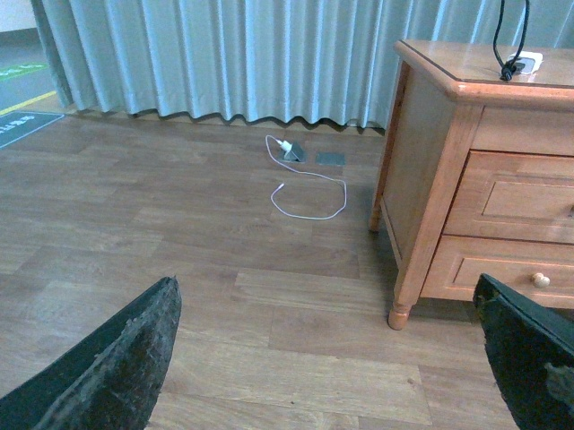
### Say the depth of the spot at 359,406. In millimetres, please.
approx. 615 millimetres

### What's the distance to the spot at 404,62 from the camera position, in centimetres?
approx. 74.8 centimetres

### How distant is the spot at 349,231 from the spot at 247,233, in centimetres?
approx. 29.6 centimetres

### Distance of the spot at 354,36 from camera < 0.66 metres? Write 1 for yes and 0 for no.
0

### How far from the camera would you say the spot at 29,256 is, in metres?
approx. 0.910 metres

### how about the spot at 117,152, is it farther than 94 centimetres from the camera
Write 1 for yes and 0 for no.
1

